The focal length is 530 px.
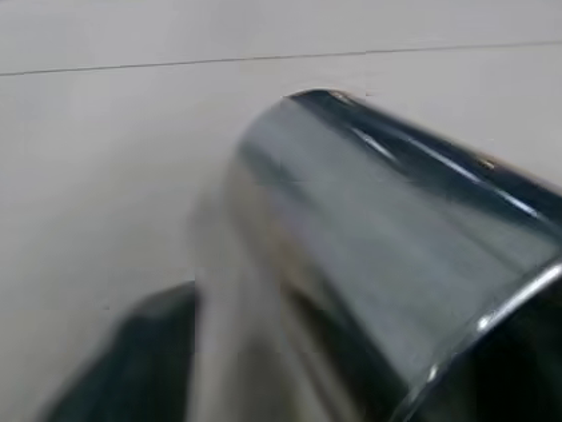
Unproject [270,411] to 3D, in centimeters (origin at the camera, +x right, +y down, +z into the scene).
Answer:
(-0.2, 4.4, 11.1)

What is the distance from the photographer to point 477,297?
0.068 meters

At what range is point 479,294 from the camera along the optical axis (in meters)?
0.068

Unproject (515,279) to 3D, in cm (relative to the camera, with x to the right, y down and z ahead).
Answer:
(3.0, 0.9, 6.7)

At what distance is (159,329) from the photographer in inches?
3.25

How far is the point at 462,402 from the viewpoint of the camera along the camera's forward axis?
0.081 m

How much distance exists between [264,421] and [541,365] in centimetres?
6.1

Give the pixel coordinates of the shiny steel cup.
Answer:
(414, 273)

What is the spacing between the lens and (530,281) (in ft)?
0.216

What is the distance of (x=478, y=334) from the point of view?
6.4cm

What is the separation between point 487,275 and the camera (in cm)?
6.9

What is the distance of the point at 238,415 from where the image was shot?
0.362ft
